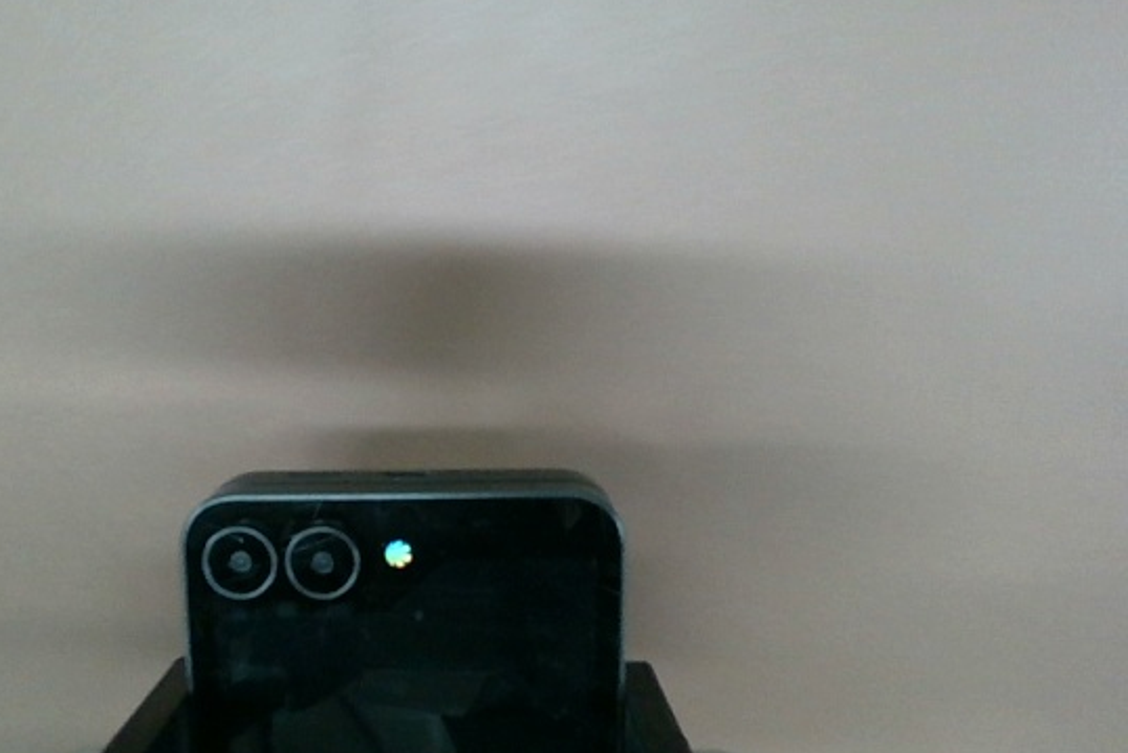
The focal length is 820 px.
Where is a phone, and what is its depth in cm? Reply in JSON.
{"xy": [407, 668], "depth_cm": 13.1}
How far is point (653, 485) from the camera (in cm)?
20.3
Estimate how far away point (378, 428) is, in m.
0.198
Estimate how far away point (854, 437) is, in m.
0.200
